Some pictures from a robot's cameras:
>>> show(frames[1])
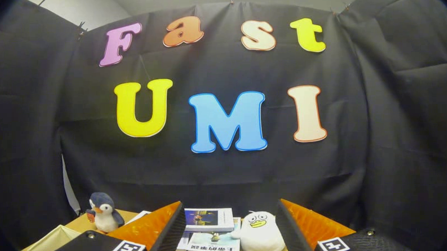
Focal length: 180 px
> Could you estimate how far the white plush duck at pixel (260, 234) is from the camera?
approx. 44 cm
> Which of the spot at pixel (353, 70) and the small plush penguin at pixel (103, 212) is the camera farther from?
the spot at pixel (353, 70)
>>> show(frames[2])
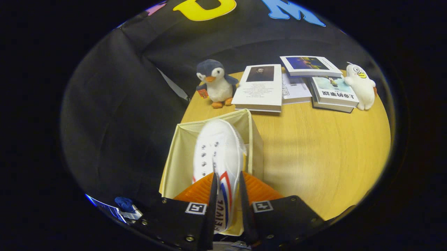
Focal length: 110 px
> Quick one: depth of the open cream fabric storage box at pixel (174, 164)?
approx. 26 cm
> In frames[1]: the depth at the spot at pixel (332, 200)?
approx. 70 cm
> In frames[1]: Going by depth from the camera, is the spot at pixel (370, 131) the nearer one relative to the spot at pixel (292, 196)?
yes
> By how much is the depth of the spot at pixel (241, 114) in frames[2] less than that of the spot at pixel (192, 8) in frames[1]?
67 cm
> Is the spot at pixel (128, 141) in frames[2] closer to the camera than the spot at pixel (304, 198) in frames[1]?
yes
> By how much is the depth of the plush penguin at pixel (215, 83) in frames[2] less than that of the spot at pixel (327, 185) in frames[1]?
33 cm
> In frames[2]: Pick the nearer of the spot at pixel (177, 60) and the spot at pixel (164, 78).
the spot at pixel (177, 60)
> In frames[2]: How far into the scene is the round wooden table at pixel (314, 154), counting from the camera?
approx. 25 cm
